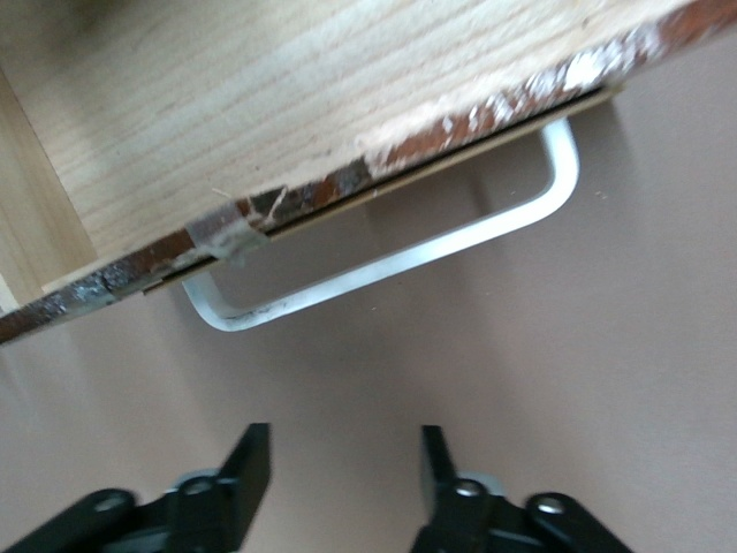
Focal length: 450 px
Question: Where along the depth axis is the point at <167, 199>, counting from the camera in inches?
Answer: 9.0

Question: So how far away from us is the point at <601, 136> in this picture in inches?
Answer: 11.0

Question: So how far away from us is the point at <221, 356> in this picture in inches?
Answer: 15.0

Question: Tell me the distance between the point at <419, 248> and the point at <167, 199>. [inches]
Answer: 5.4

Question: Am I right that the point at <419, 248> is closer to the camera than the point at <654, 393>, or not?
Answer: Yes.

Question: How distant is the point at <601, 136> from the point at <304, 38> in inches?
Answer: 7.7

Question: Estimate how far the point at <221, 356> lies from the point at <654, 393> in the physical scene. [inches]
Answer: 13.0

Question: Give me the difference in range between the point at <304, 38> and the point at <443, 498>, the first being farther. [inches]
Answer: 3.1

